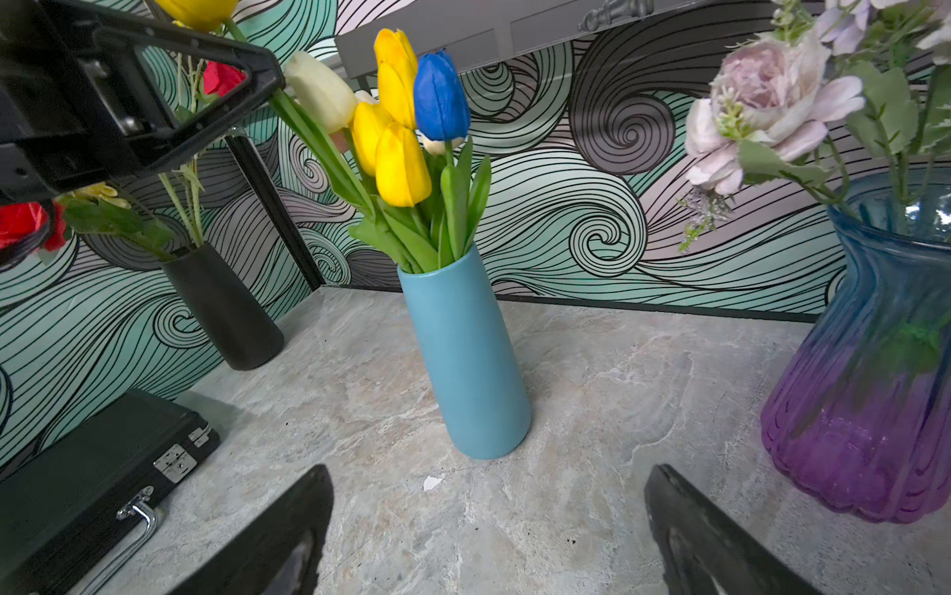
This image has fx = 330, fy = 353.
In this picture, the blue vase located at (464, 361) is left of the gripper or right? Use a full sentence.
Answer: Relative to the gripper, the blue vase located at (464, 361) is on the left.
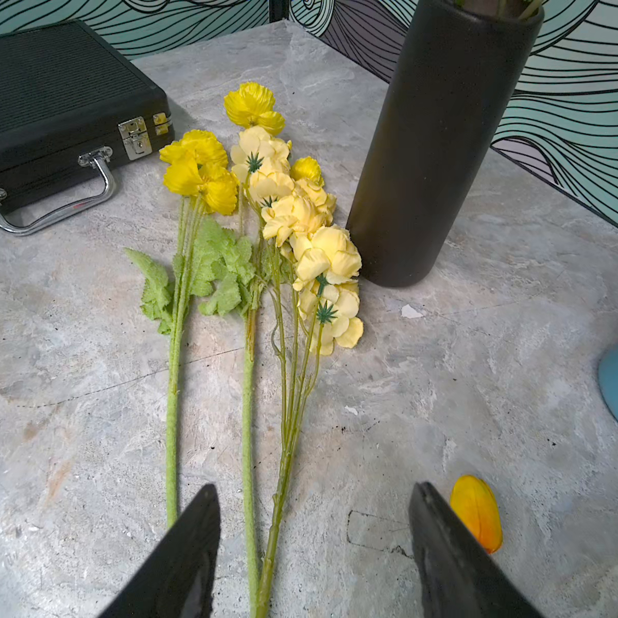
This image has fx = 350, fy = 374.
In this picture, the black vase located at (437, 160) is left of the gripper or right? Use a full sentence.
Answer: Relative to the gripper, the black vase located at (437, 160) is on the right.
